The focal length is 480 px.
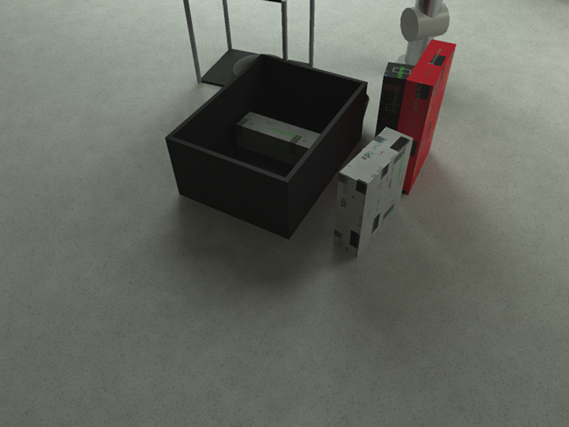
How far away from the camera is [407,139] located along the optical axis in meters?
0.943

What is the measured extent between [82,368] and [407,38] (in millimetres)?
1195

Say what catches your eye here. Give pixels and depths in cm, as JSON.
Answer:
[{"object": "box", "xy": [370, 191], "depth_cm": 88.4}]

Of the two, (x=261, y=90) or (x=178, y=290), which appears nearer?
(x=178, y=290)

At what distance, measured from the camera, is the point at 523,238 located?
1.036 meters

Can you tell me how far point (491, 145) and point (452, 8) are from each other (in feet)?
2.665

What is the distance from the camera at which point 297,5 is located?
6.076 feet

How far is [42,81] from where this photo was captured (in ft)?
4.968

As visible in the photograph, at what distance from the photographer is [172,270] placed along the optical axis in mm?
998

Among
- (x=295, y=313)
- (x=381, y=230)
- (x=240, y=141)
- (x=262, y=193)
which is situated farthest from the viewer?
(x=240, y=141)

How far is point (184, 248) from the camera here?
103.8 centimetres

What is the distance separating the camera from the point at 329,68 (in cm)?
152.9

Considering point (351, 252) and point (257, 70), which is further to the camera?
point (257, 70)

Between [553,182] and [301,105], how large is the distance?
0.655 meters

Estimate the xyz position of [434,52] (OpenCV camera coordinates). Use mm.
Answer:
(315, -337, 1006)

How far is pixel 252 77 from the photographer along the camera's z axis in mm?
1243

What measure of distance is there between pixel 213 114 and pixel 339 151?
0.315m

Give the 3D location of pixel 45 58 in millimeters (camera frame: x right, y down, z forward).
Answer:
(-801, -519, 1612)
